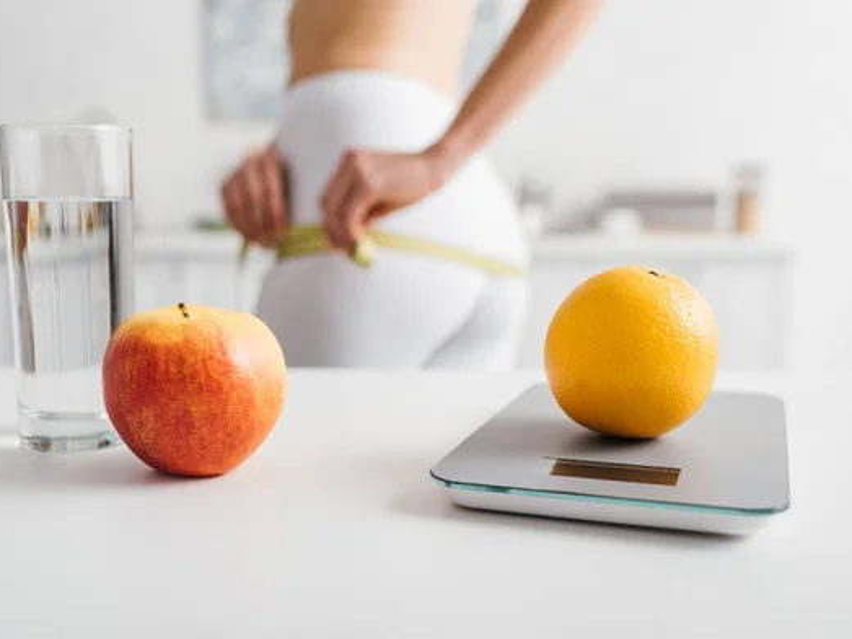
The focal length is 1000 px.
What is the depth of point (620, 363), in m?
0.51
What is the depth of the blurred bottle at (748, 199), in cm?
316.2
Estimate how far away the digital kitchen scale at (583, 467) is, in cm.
44.9
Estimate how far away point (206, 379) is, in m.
0.49
